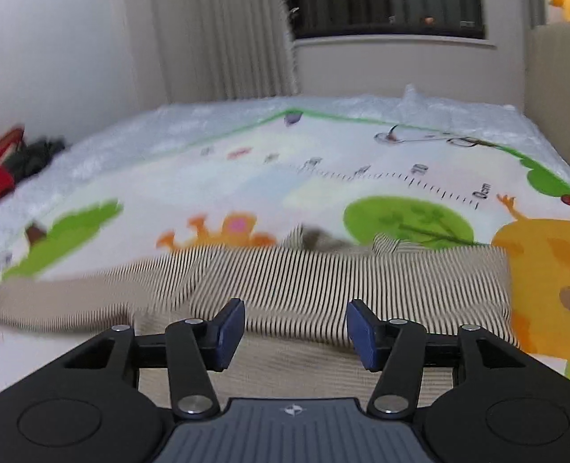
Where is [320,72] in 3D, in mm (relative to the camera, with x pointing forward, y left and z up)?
(2014, -230, 1046)

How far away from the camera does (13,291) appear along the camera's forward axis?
0.355 metres

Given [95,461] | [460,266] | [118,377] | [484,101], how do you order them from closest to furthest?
1. [95,461]
2. [118,377]
3. [460,266]
4. [484,101]

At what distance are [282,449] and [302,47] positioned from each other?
2.313 meters

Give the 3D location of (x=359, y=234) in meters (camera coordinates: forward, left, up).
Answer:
(0.370, -0.083, -0.004)

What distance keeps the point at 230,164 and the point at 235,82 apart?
1803 mm

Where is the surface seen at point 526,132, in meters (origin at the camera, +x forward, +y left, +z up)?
(0.667, -0.620, 0.255)

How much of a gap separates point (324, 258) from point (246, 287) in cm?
7.0

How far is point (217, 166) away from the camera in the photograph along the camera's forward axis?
2.150 feet

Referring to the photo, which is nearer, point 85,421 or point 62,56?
point 85,421

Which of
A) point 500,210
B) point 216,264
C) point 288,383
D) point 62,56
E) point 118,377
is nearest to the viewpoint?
point 118,377

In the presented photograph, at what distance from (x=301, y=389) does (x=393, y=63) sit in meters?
2.049

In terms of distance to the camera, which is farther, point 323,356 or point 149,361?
point 323,356

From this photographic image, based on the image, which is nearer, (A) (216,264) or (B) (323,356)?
(B) (323,356)

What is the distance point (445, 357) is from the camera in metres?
0.083

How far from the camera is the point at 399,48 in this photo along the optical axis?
5.654 ft

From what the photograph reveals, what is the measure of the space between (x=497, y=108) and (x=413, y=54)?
1.046 metres

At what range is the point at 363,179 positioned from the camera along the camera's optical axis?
1.603 feet

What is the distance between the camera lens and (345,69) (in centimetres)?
193.6

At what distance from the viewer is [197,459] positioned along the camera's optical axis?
4.2cm

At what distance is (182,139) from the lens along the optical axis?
0.951 metres

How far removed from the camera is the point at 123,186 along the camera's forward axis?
2.048 ft

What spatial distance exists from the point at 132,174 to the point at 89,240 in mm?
263
